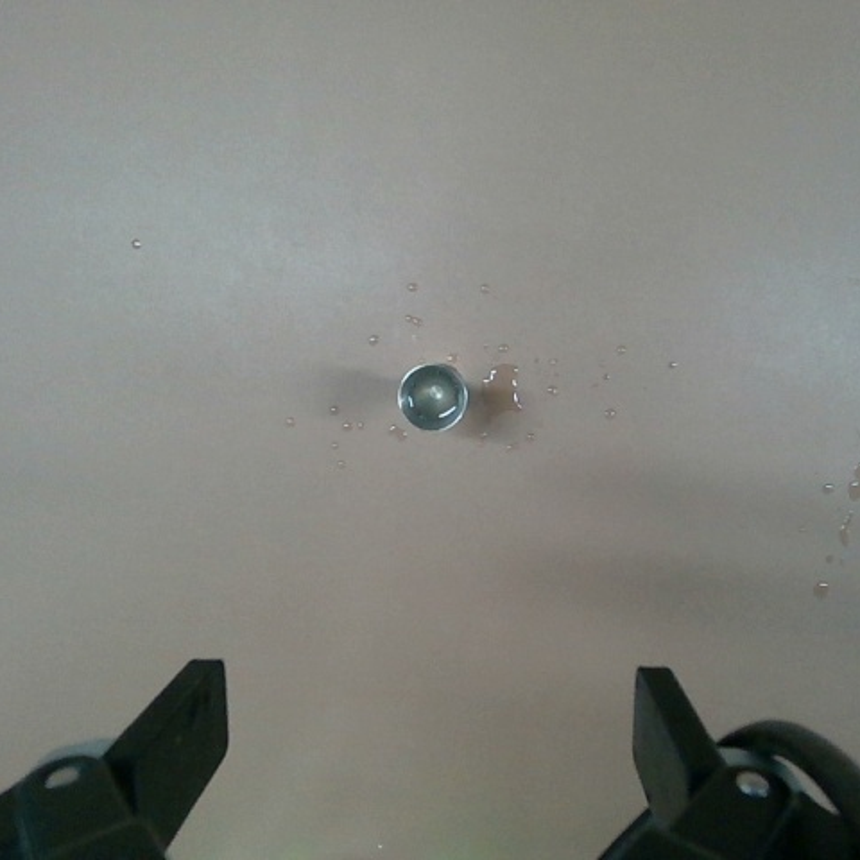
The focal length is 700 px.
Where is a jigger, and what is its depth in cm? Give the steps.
Pixel: (432, 396)
Edge pixels: (398, 397), (468, 397)
Span in the image = 468 - 398 = 70 px
True span ≈ 4.9 cm
Depth = focal length × true span / span in the image = 700 × 4.9 / 70 = 49.0 cm
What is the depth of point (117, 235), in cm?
58.4
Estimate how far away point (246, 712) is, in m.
0.641
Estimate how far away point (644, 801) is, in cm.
65.3
